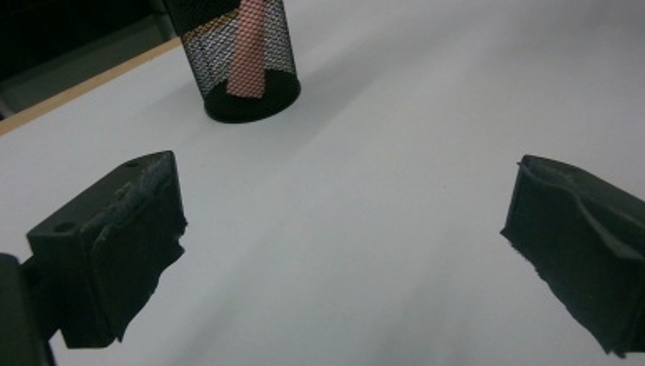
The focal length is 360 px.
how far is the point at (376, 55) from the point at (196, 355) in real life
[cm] 28.8 cm.
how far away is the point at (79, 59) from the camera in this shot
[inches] 58.3 in.
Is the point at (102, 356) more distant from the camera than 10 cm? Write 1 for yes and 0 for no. 1
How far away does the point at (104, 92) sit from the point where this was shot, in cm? 37.0 cm.
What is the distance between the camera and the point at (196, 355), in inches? 5.8 in.
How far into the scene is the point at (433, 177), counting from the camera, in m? 0.206 m.
